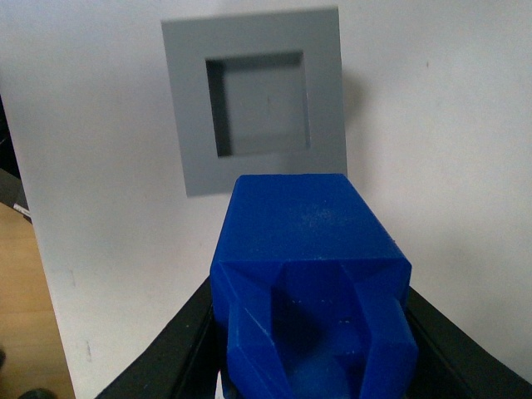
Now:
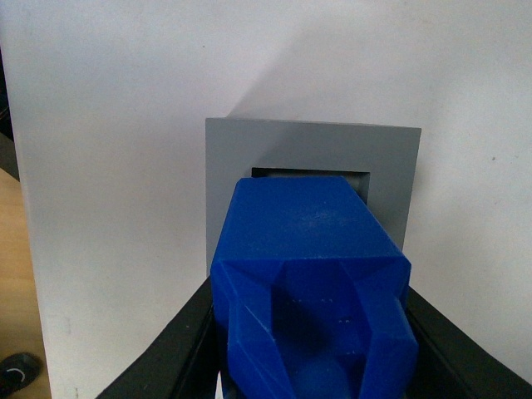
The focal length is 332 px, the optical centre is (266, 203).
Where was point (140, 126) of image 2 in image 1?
[114, 78]
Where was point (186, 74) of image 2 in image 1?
[148, 26]
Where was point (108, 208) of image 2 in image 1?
[95, 157]
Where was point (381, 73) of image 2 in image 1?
hidden
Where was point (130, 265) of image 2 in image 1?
[121, 209]
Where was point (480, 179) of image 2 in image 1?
[420, 86]
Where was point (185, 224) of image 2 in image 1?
[166, 163]
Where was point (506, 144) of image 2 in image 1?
[436, 51]
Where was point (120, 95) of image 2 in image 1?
[93, 52]
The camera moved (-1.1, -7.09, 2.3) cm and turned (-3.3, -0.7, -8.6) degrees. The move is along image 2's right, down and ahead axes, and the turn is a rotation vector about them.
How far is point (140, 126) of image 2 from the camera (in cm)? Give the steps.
In image 1: (114, 78)
Lens distortion: small
Without the rotation = (114, 78) rotated by (3.3, 0.7, 8.6) degrees = (137, 35)
Shift in y = 35 − 126 = -91 px
Pixels from centre = 35 − 203 = -168 px
Depth = (focal length × move down − pixels from centre × move ahead) ÷ shift = (332 × (-7.09) − (-168) × 2.3) ÷ (-91) = (-2353.88 − (-386.4)) ÷ (-91) = -1967.48 ÷ (-91) = 21.6 cm
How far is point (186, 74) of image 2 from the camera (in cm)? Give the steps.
In image 1: (148, 26)
Lens distortion: small
Without the rotation = (148, 26) rotated by (3.3, 0.7, 8.6) degrees = (179, -15)
Shift in y = -15 − 74 = -89 px
Pixels from centre = -15 − 203 = -218 px
Depth = (focal length × move down − pixels from centre × move ahead) ÷ shift = (332 × (-7.09) − (-218) × 2.3) ÷ (-89) = (-2353.88 − (-501.4)) ÷ (-89) = -1852.48 ÷ (-89) = 20.8 cm
